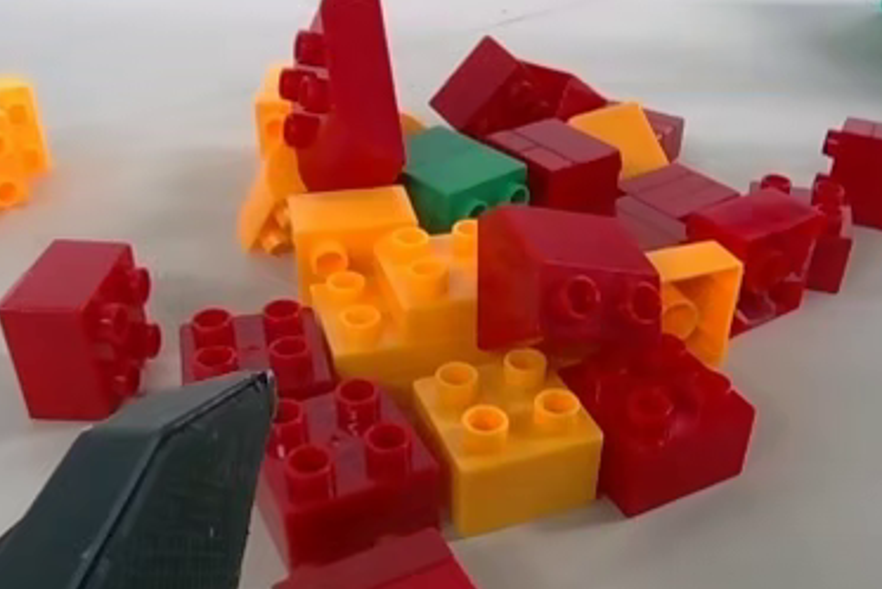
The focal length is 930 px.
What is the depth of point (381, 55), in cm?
24.1
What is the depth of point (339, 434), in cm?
18.5
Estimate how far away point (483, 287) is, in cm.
20.8
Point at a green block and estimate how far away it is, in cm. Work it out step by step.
Location: (464, 171)
Endpoints: (407, 190), (504, 154)
Apparent size = sqrt((504 - 407)^2 + (190 - 154)^2) = 103 px
Physical size ≈ 3.0 cm
Depth = focal length * physical size / apparent size = 930 * 3.0 / 103 = 27.1 cm
